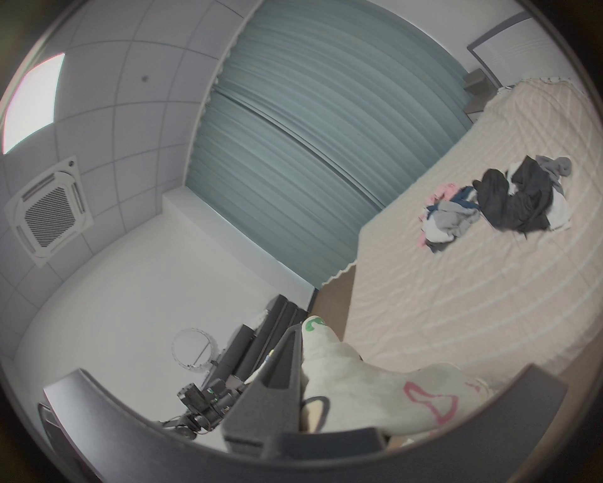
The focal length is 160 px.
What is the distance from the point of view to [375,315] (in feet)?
2.303

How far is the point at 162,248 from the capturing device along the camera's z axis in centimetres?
193.9

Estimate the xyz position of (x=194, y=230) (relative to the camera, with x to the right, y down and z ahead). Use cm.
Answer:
(-159.1, -17.6, 215.0)

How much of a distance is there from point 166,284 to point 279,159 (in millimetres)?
2139

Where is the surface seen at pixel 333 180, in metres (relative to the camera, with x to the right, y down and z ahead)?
(0.346, -0.661, 1.664)

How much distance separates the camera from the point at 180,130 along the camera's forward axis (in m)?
1.563

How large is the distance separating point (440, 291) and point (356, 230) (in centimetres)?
146.8

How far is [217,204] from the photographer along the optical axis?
2355 mm

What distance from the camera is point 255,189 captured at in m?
2.017

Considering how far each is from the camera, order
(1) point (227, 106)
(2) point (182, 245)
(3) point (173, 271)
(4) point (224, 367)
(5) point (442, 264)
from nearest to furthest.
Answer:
1. (5) point (442, 264)
2. (4) point (224, 367)
3. (1) point (227, 106)
4. (3) point (173, 271)
5. (2) point (182, 245)

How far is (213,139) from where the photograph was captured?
5.914 ft

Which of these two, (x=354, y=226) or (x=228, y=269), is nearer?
(x=354, y=226)

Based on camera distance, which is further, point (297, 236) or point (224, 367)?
point (297, 236)

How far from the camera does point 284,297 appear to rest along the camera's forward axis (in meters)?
2.249

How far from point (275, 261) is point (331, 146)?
5.837ft

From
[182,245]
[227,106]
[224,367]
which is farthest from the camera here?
[182,245]

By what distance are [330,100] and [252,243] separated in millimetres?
2113

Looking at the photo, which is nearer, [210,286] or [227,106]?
[227,106]

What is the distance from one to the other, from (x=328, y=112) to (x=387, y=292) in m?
1.611

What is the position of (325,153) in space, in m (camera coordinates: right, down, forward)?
(0.246, -0.897, 1.527)

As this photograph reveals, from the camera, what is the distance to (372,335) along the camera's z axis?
0.629 m

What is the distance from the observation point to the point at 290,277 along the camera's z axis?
97.94 inches

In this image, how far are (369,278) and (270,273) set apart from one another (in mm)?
1653
